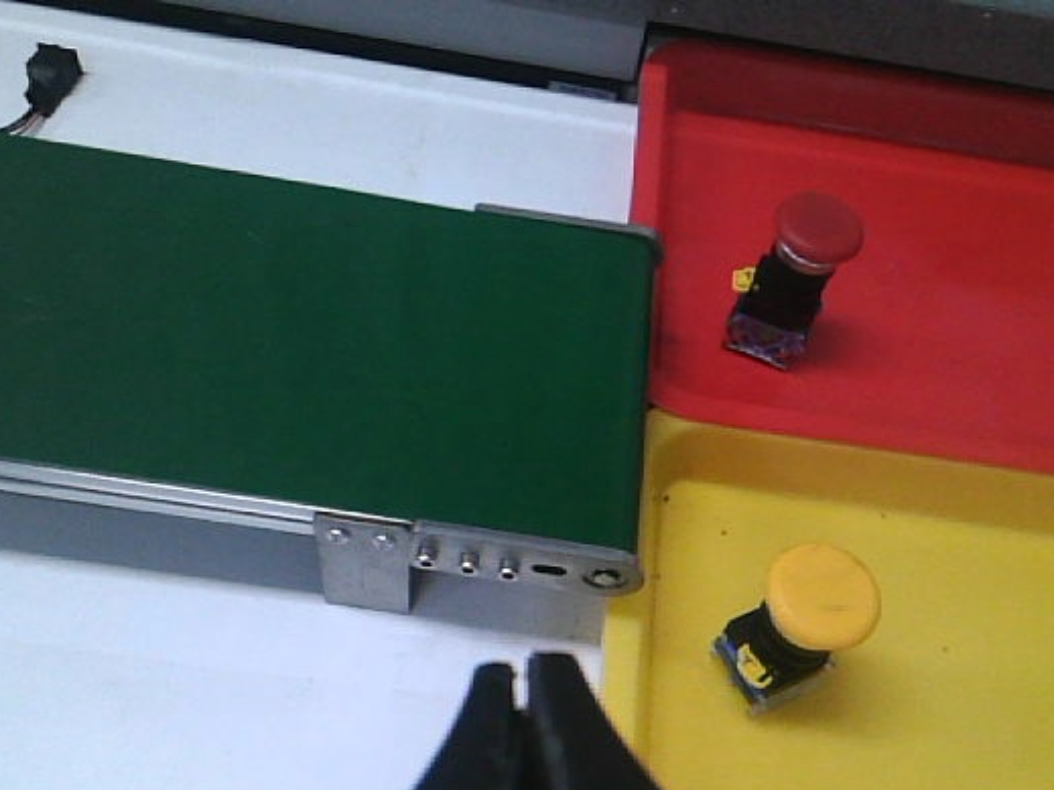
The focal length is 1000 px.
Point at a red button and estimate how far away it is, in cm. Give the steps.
Location: (819, 228)
Edge pixels: (778, 228), (862, 228)
Size in the image = 862 − 778 = 84 px
Physical size ≈ 3.5 cm
Distance from the camera = focal length × physical size / size in the image = 1000 × 3.5 / 84 = 41.7 cm
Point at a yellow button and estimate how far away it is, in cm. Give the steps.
Location: (823, 598)
Edge pixels: (768, 590), (878, 605)
Size in the image = √((878 − 768)² + (605 − 590)²) = 111 px
Physical size ≈ 3.6 cm
Distance from the camera = focal length × physical size / size in the image = 1000 × 3.6 / 111 = 32.4 cm
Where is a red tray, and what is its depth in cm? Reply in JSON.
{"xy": [996, 330], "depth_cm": 49.7}
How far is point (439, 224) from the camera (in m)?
0.408
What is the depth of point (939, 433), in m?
0.459
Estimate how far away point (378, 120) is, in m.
0.540
